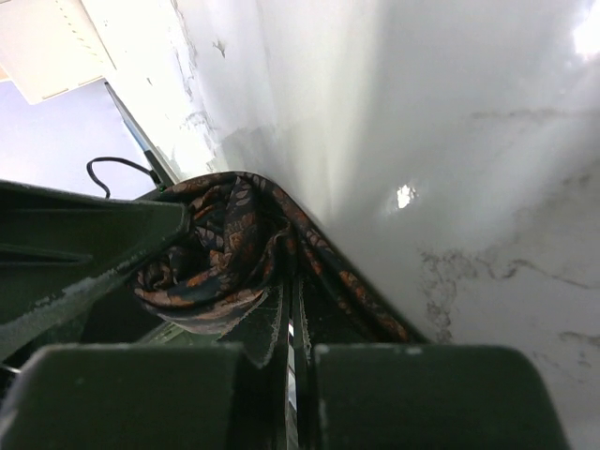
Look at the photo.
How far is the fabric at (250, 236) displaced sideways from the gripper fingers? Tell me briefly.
Estimate: 0.015 metres left.
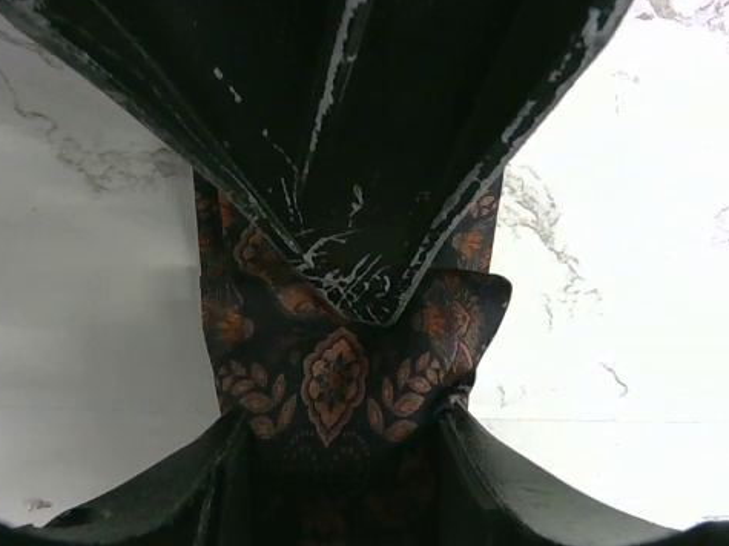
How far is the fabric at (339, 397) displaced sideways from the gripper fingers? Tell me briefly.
Estimate: 0.001 metres left.
